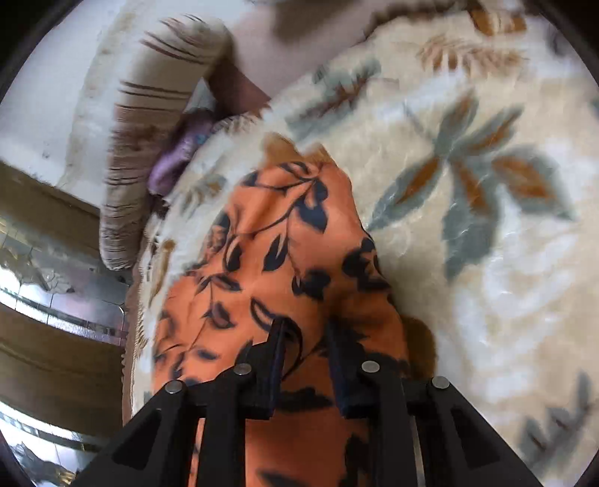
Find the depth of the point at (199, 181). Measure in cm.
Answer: 39
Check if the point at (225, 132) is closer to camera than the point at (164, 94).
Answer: No.
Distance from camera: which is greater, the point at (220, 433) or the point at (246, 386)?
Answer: point at (246, 386)
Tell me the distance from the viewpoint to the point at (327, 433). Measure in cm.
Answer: 8
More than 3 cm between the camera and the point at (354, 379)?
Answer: Yes.
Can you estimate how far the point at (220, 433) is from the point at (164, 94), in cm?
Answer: 42
